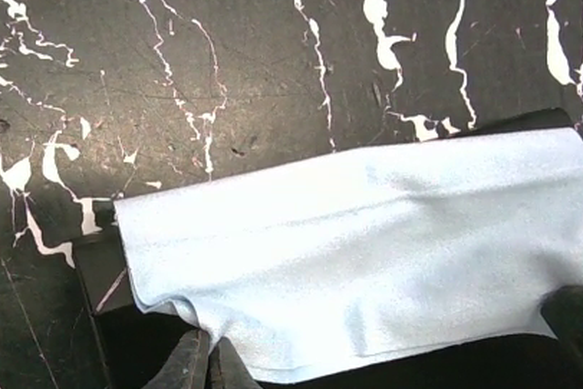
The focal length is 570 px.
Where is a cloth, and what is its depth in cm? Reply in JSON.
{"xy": [366, 256], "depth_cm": 15.5}
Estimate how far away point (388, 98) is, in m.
0.19
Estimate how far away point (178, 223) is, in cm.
14.5
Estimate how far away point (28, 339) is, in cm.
17.3
